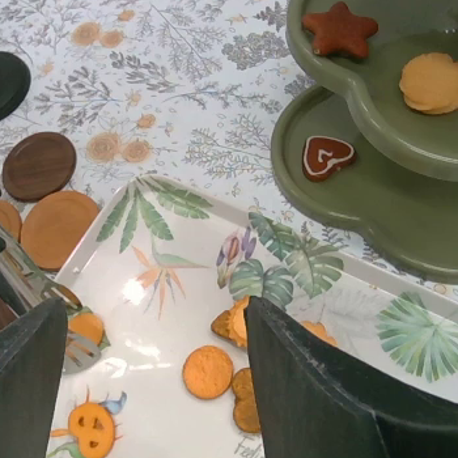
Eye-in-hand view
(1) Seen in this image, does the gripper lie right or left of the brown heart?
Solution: Left
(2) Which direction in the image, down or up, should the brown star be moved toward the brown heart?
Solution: Down
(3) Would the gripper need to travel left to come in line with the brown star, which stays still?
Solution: No
